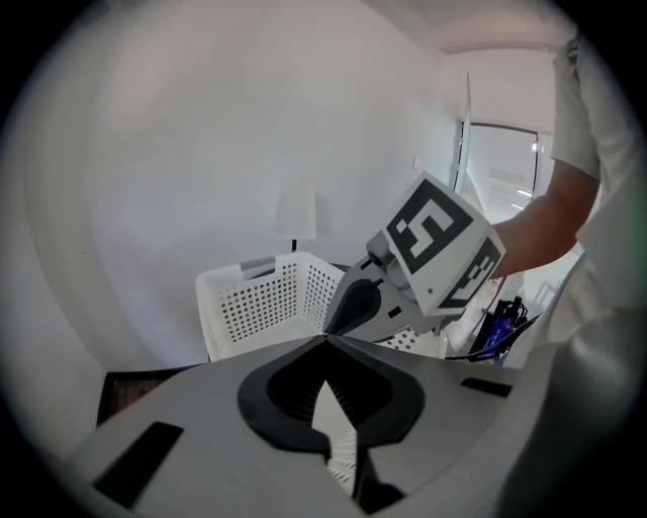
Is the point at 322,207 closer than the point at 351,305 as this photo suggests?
No

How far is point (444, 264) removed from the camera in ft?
0.256

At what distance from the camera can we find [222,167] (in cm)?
45.2

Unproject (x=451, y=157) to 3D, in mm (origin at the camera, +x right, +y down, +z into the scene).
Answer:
(1334, -1070, 1144)

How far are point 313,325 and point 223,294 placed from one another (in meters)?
0.257

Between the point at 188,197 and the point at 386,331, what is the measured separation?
690 millimetres

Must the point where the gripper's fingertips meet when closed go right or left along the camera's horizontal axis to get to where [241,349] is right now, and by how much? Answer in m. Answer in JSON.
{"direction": "left", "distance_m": 0.213}

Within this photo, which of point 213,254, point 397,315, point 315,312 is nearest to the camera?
point 397,315

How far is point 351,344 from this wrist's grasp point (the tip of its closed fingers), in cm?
1.9

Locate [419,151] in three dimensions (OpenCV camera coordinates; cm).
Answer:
(72.0, -82.0, 90.6)

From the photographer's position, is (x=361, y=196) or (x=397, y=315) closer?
(x=397, y=315)

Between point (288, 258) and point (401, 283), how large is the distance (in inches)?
11.32

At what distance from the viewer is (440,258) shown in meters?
0.081

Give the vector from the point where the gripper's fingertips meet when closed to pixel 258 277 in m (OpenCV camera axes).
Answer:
(-0.153, -0.012, 0.210)

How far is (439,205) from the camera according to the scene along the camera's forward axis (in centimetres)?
8.5

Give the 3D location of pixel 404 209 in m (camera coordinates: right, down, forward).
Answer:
(0.065, -0.040, 0.112)

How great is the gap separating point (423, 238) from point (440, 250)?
16 millimetres

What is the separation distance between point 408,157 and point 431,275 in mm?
1205

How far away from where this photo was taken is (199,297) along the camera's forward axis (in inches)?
7.44

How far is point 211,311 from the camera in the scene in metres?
0.245

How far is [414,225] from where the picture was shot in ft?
0.333

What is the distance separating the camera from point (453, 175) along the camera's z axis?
1.274m

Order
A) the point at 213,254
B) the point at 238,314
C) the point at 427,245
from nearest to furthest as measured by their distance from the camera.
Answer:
the point at 427,245
the point at 238,314
the point at 213,254

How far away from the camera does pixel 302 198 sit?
1.607ft

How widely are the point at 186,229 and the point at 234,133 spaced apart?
0.401 meters

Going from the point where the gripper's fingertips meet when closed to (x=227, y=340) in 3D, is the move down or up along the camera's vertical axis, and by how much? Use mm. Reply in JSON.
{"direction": "down", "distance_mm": 136}

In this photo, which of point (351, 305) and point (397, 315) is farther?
point (351, 305)
